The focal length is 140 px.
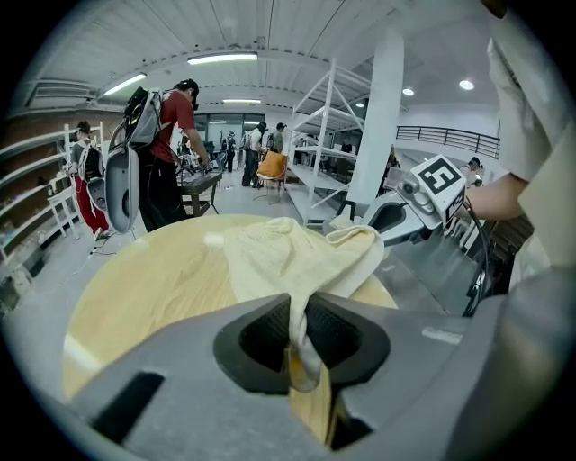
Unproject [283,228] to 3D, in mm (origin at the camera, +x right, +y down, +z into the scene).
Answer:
(-21, 3, 290)

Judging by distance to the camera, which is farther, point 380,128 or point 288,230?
point 380,128

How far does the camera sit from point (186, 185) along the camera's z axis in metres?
0.830

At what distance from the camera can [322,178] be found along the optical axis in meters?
2.030

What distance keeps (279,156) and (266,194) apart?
3.033 feet

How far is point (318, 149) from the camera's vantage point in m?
1.292

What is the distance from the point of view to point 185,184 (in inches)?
33.16

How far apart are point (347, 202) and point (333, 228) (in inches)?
11.05

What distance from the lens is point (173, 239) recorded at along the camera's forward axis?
0.832 feet

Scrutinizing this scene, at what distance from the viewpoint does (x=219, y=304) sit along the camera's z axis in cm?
17.0

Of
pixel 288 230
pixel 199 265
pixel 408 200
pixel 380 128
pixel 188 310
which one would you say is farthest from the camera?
pixel 380 128

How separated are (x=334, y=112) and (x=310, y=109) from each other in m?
1.478

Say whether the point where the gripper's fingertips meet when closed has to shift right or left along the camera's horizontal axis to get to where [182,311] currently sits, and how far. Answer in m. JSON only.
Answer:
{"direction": "left", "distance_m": 0.163}

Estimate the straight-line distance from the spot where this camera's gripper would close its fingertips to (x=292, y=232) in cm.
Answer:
18.5

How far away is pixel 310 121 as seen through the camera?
167.6 centimetres

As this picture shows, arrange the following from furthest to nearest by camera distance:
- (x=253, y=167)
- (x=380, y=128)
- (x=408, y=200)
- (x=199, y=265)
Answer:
(x=253, y=167) → (x=380, y=128) → (x=199, y=265) → (x=408, y=200)

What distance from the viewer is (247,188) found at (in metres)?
3.168

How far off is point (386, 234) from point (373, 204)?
6.5 cm

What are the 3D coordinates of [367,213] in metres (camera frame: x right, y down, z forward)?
(0.136, -0.024, 0.229)

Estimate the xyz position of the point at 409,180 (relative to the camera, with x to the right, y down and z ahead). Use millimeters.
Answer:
(186, -74, 171)

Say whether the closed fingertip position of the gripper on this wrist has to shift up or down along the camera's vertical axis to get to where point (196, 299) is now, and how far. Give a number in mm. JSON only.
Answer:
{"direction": "down", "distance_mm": 56}

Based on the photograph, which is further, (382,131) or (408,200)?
(382,131)

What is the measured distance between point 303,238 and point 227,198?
2.630 m

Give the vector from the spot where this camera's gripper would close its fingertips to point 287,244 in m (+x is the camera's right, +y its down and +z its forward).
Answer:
(-0.018, -0.020, 0.148)

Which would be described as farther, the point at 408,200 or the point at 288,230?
the point at 288,230

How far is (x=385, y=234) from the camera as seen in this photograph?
0.630 feet

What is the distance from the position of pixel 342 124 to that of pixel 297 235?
2.064 m
